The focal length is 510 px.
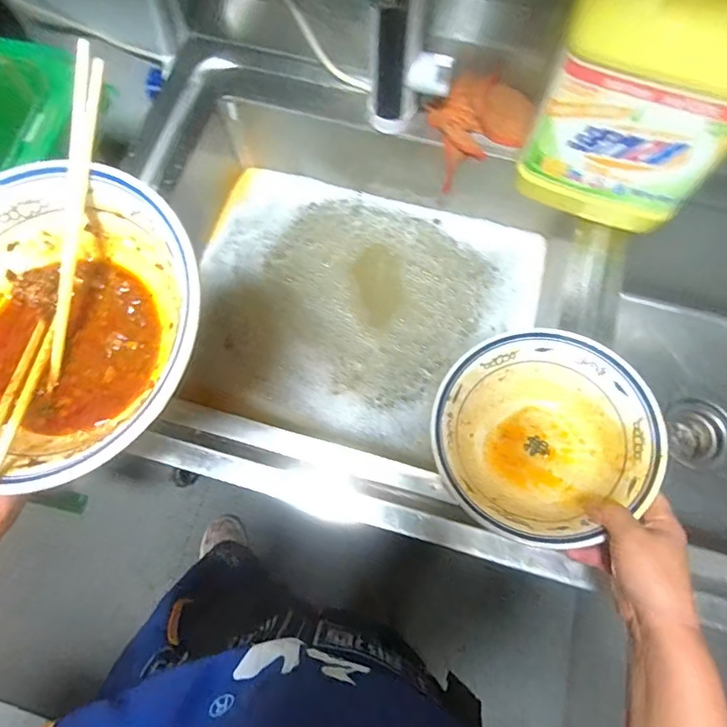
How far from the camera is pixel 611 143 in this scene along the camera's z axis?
495mm

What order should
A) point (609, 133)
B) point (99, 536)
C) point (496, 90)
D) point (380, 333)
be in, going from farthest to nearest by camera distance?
point (99, 536), point (380, 333), point (496, 90), point (609, 133)

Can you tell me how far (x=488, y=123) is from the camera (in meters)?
0.633

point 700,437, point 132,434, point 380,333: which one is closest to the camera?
point 132,434

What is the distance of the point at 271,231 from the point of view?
785 millimetres

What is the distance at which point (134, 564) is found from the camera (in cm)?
120.7

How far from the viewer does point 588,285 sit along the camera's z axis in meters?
0.589

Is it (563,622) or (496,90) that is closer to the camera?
(496,90)

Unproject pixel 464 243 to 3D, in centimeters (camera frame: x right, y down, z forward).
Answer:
(15.3, -18.1, 77.1)

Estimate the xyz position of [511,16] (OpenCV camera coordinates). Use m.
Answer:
(0.168, -0.392, 0.576)

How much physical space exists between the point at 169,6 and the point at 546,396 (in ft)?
2.340

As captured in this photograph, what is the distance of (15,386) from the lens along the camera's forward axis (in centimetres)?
31.0

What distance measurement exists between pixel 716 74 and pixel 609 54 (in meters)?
0.083

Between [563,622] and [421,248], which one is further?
[563,622]

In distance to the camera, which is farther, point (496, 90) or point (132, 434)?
point (496, 90)

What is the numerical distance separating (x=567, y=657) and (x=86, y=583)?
3.661 feet

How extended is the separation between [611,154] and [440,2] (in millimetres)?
263

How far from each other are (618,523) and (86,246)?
1.473 feet

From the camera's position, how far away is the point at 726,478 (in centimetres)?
77.4

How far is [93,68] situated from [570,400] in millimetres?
473

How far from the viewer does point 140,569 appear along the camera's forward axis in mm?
1212

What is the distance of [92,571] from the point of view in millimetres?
1183

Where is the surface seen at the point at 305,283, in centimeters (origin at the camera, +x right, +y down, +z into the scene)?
(-8.4, -11.7, 74.6)
